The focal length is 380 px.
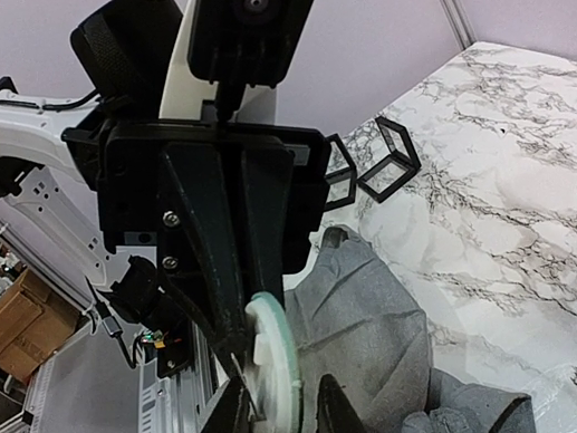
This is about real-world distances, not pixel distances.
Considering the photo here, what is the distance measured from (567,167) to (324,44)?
0.47 meters

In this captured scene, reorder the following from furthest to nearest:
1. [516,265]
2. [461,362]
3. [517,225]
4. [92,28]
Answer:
[517,225] > [516,265] > [461,362] > [92,28]

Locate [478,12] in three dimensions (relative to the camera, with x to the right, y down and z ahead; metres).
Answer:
(0.377, -0.393, 0.610)

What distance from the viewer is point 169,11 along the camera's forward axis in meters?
0.19

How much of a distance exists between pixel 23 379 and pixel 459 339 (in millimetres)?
1016

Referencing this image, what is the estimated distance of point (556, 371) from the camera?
0.24 metres

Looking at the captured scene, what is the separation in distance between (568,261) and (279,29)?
1.114 feet

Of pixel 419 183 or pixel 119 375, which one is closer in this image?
pixel 419 183

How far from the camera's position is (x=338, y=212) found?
0.55 metres

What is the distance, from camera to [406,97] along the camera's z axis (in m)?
0.67

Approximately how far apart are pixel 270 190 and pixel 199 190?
0.97 inches

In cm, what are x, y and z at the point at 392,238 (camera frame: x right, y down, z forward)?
(12.7, 2.7, 45.6)

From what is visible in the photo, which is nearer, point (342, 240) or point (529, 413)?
point (529, 413)

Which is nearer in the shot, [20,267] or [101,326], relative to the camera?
[101,326]

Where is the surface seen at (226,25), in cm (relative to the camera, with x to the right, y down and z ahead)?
(-1.9, -5.9, 10.7)

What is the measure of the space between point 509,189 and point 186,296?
39.6 centimetres

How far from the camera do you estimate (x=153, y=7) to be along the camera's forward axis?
19.0 centimetres

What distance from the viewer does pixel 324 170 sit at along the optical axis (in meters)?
0.17

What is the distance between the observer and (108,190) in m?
0.14

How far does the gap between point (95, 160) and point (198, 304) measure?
0.17 metres

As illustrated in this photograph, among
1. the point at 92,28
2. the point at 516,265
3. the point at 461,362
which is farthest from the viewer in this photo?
the point at 516,265

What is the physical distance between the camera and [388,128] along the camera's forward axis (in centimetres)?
49.8

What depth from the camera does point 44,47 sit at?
20.00 inches
